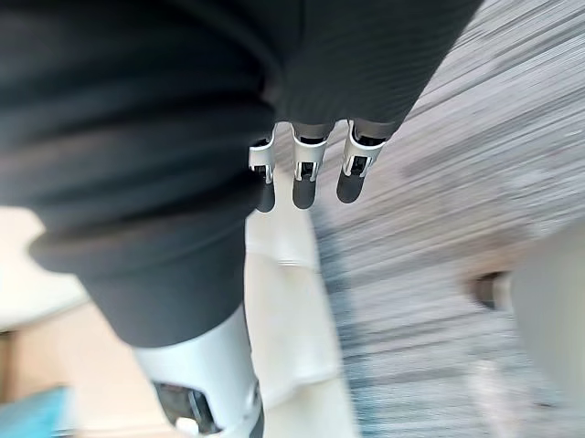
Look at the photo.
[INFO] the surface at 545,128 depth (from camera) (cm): 48.0
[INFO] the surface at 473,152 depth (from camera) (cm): 53.1
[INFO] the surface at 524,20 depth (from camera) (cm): 51.8
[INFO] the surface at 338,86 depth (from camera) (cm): 7.0
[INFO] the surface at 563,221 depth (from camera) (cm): 44.8
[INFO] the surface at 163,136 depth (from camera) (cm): 4.6
